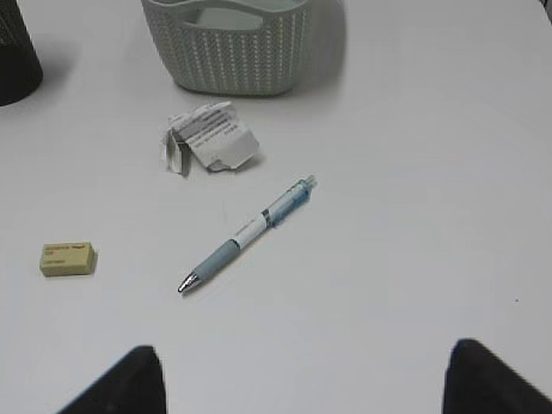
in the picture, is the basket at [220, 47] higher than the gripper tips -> yes
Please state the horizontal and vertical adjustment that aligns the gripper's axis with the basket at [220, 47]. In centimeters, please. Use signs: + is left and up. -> (6.4, 3.6)
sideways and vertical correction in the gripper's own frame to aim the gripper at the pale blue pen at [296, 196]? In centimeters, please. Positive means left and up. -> (0.3, -6.5)
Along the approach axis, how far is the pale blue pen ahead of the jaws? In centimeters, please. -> 33.2
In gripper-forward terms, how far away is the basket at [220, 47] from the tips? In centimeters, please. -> 41.6
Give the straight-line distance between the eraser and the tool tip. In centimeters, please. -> 33.2
